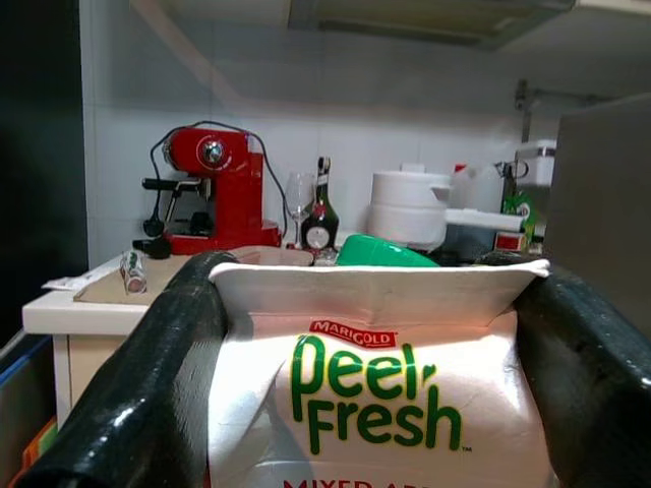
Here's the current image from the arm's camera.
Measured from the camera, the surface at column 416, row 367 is 0.077 meters away.
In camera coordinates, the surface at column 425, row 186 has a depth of 0.931 meters.
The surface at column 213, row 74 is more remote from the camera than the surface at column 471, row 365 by 0.991 meters.
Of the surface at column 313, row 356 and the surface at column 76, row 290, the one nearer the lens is the surface at column 313, row 356.
